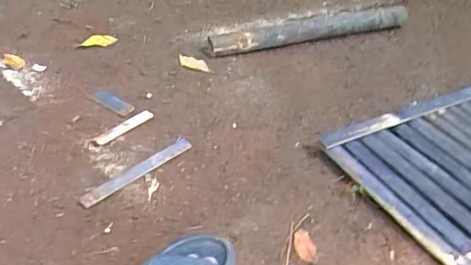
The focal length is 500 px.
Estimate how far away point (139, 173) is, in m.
0.897
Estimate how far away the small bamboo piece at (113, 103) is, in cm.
106.2
